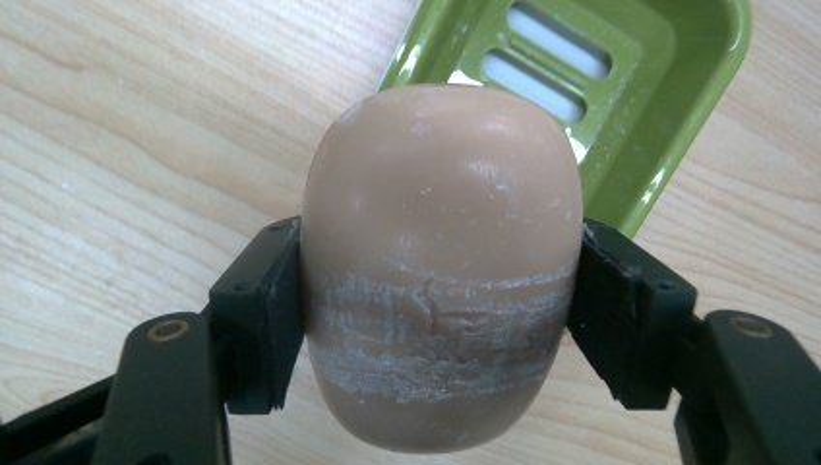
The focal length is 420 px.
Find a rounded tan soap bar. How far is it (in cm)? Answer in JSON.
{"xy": [442, 206], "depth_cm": 6.9}
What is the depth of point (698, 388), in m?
0.064
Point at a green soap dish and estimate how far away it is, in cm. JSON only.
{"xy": [626, 64], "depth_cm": 14.1}
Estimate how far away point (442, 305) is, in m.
0.073
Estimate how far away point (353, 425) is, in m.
0.086
